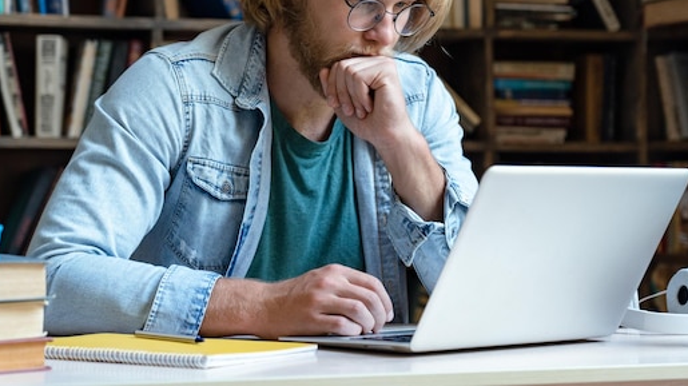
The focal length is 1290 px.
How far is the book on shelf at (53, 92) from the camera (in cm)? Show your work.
Endpoints: (51, 34), (49, 138)
True span ≈ 27.9 cm
Apparent span = √((51 − 49)² + (138 − 34)²) = 104 px
Distance = focal length × true span / apparent span = 1290 × 27.9 / 104 = 346.1 cm
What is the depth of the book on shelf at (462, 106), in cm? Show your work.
Endpoints: (445, 81), (468, 134)
True span ≈ 17.1 cm
Apparent span = √((468 − 445)² + (134 − 81)²) = 58 px
Distance = focal length × true span / apparent span = 1290 × 17.1 / 58 = 380.3 cm
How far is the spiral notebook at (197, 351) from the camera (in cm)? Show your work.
Endpoints: (46, 344), (302, 354)
True span ≈ 24.2 cm
Apparent span = √((302 − 46)² + (354 − 344)²) = 256 px
Distance = focal length × true span / apparent span = 1290 × 24.2 / 256 = 121.9 cm
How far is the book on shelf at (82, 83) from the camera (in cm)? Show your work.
Endpoints: (89, 39), (73, 138)
True span ≈ 27.4 cm
Apparent span = √((89 − 73)² + (138 − 39)²) = 100 px
Distance = focal length × true span / apparent span = 1290 × 27.4 / 100 = 353.5 cm
